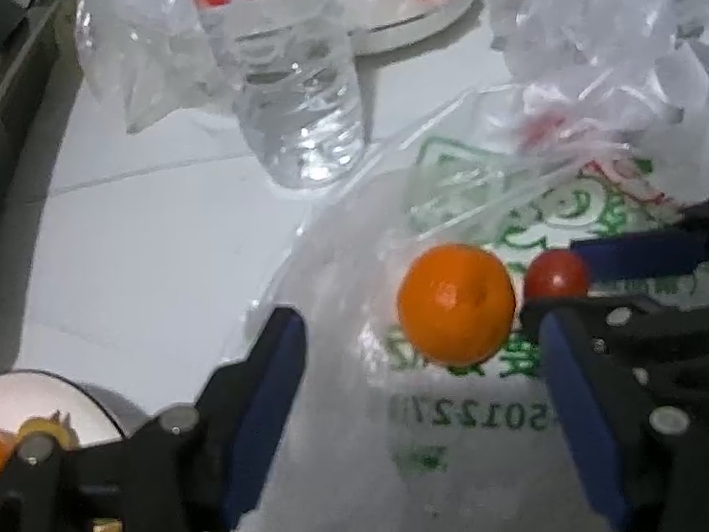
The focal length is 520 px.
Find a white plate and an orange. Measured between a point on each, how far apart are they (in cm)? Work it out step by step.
White plate: at (0, 402), depth ~ 16.1 cm
Orange: at (457, 299), depth ~ 16.9 cm
Offset in the image plane ~ 21.1 cm
Depth offset = 16.9 - 16.1 = 0.8 cm
Distance = sqrt(offset in the image plane**2 + depth offset**2) = sqrt(21.1**2 + 0.8**2) = 21.1 cm
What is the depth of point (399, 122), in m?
0.304
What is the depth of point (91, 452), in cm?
6.9
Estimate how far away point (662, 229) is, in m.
0.166
